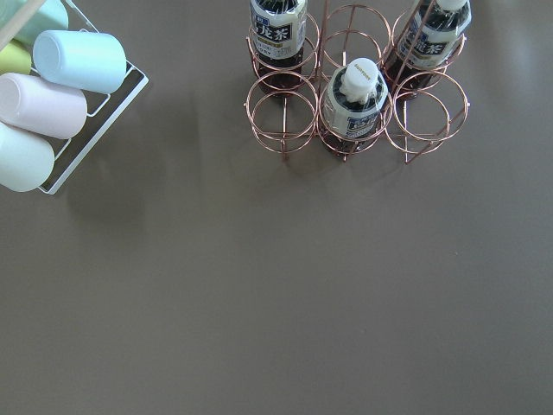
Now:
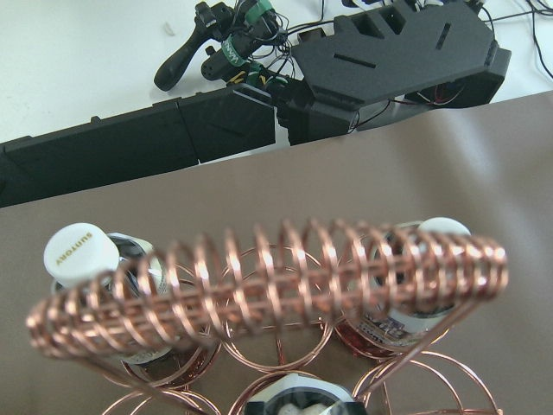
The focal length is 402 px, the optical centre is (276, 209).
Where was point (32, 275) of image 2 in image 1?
[188, 25]
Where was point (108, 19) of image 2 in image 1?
out of view
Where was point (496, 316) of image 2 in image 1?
[488, 93]
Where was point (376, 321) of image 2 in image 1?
[415, 43]
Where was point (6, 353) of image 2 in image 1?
[174, 70]
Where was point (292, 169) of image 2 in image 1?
out of view
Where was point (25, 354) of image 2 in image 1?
[186, 72]
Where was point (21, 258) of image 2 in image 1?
[180, 13]
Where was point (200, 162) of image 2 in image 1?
out of view
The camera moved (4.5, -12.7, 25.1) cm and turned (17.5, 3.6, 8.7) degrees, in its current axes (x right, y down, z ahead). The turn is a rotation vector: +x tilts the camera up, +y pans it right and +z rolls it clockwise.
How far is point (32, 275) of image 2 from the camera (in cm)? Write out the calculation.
Same point in image 1: (188, 25)
Lens distortion: small
Corrected for the turn = (188, 25) rotated by (-17.5, -3.6, -8.7) degrees = (153, 173)
Disparity in x = 153 - 32 = 121 px
Pixels from centre = 153 - 276 = -123 px
Depth = (focal length * move right - pixels from centre * move ahead) / disparity = (402 * 4.5 - (-123) * 25.1) / 121 = (1809 - (-3087.3)) / 121 = 4896.3 / 121 = 40.5 cm
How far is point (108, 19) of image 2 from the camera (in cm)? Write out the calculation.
Same point in image 1: out of view, so can't triangulate
Depth ≈ 71.6 cm
